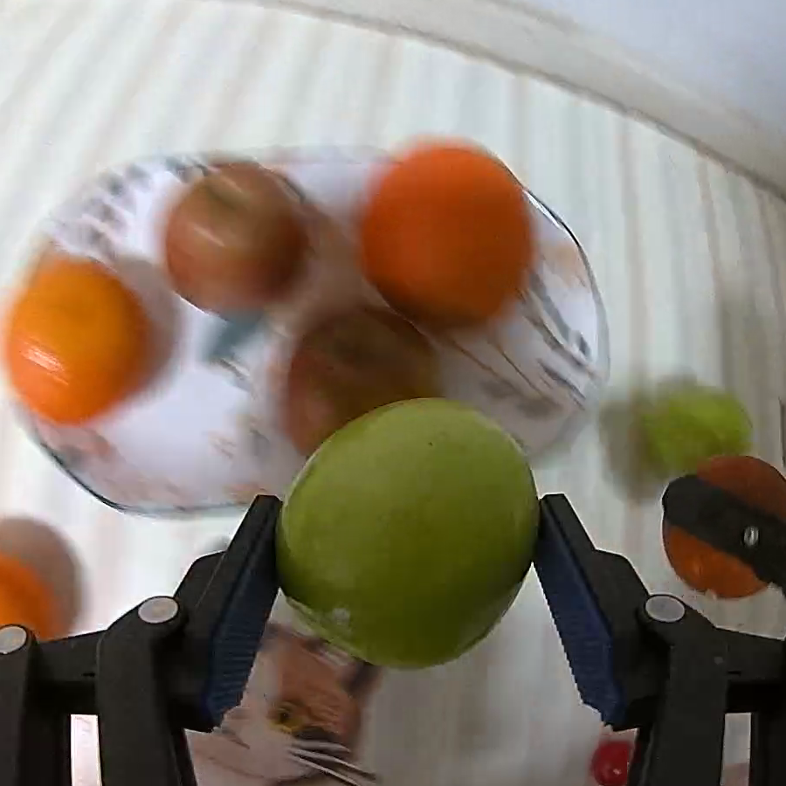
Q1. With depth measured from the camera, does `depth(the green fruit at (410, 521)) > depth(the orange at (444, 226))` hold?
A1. no

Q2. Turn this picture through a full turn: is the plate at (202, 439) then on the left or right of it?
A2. left

